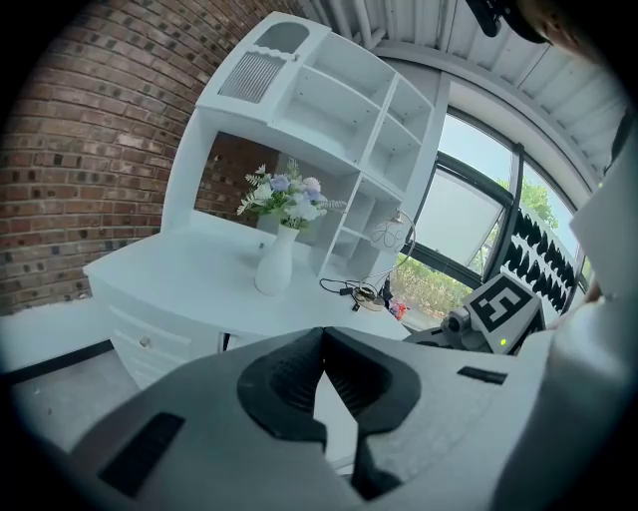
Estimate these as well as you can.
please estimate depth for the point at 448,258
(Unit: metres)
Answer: About 1.049 m.
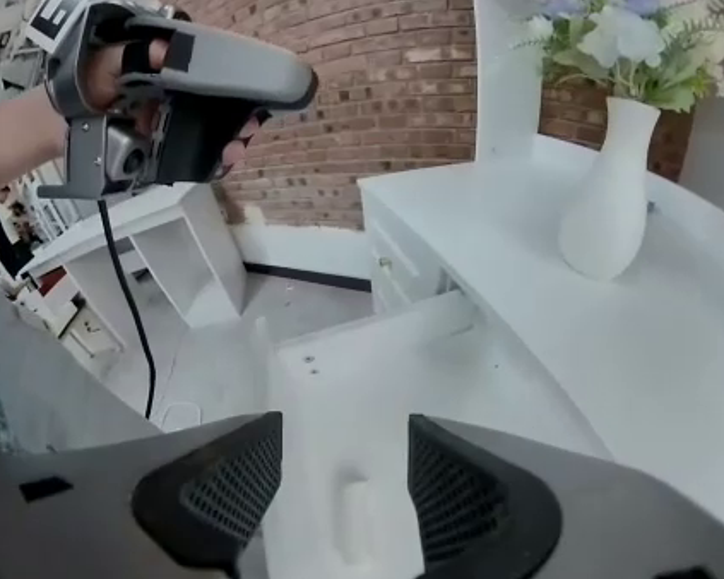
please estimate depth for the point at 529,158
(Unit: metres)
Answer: About 0.700 m.
